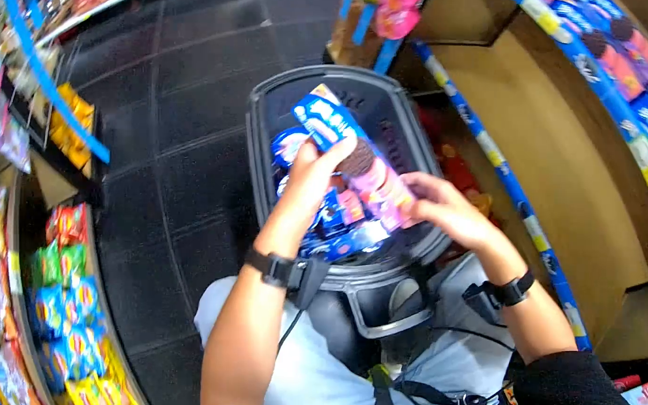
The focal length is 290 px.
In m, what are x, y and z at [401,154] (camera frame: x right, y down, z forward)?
(0.185, -0.115, 0.668)

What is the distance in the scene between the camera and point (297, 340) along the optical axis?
39.5 centimetres

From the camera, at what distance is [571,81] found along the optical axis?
487 millimetres

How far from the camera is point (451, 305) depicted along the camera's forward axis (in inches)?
18.16

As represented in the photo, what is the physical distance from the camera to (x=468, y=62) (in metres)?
0.67

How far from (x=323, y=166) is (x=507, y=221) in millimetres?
854

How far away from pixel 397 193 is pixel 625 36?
0.50 metres

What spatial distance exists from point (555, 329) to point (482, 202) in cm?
47.0

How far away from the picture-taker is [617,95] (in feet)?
0.76

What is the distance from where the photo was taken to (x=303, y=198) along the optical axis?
0.34m

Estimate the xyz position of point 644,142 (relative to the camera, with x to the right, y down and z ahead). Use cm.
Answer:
(44.4, -8.2, 20.8)

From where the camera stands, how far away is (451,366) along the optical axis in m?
0.42

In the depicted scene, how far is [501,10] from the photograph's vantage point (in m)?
0.61

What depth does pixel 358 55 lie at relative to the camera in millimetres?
893

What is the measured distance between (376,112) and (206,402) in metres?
0.69

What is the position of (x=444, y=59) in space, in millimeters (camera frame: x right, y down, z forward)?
(331, -415, 705)
